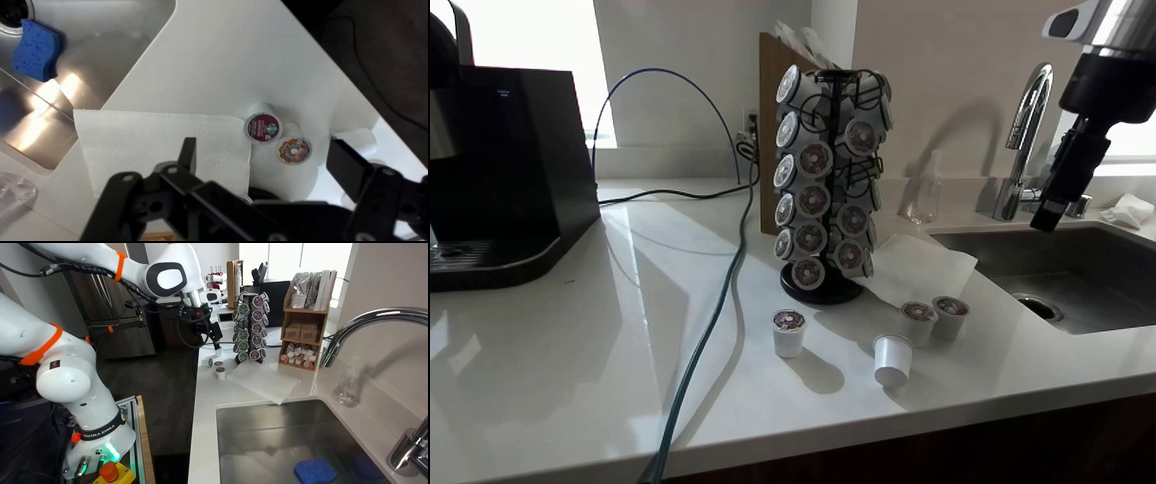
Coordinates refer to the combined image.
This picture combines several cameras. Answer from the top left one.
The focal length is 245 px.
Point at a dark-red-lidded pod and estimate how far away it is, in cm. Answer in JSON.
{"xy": [263, 128], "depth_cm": 31.4}
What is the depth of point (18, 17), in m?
0.497
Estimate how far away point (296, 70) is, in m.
0.321
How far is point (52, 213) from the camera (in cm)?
50.8
